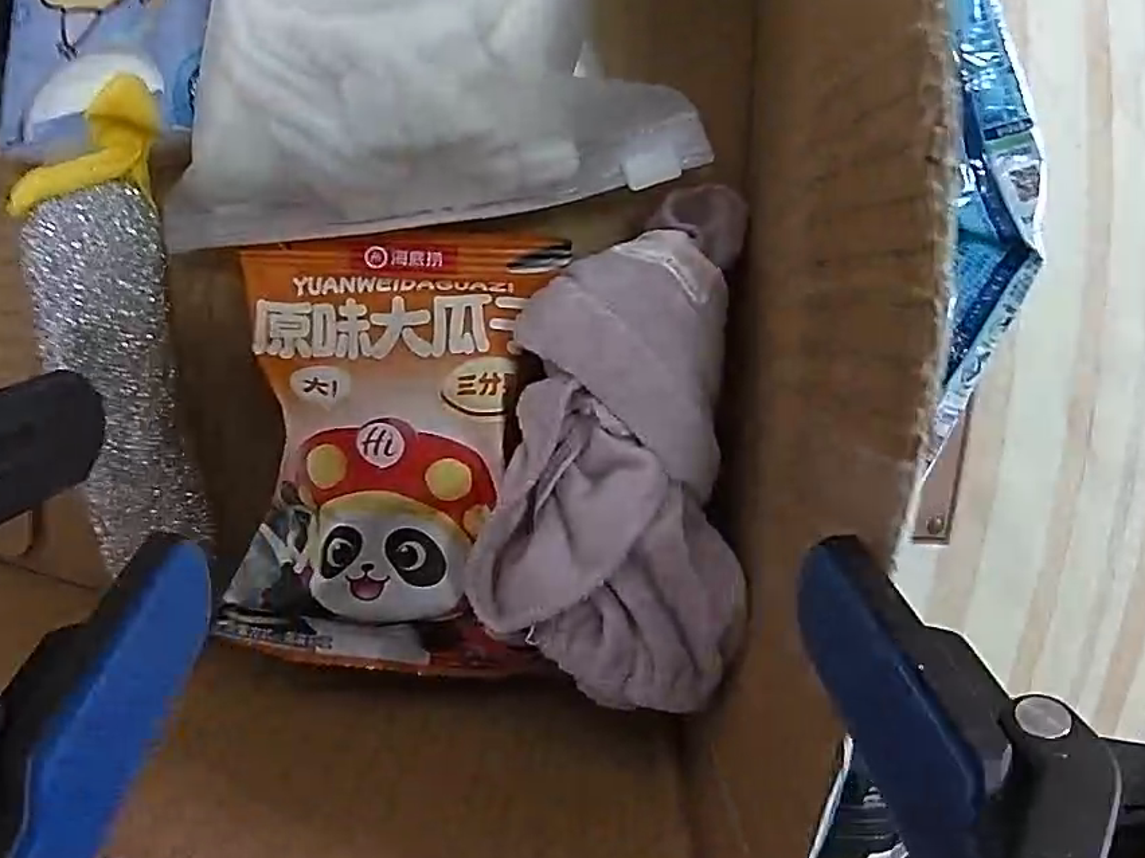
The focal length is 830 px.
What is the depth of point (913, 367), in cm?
10.1
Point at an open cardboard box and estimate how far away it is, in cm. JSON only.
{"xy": [829, 157], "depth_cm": 13.7}
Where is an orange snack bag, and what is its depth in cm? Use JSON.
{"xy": [371, 426], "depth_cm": 18.4}
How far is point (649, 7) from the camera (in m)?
0.205
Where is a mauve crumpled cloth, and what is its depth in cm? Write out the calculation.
Position in the image: (626, 481)
Endpoints: (603, 249), (606, 706)
Span in pixels = √((606 - 603)² + (706 - 249)²) = 457 px
True span ≈ 9.6 cm
Distance = focal length × true span / span in pixels = 830 × 9.6 / 457 = 17.4 cm
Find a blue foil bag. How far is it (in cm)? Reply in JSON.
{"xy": [991, 157], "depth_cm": 18.2}
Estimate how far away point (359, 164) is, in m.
0.168
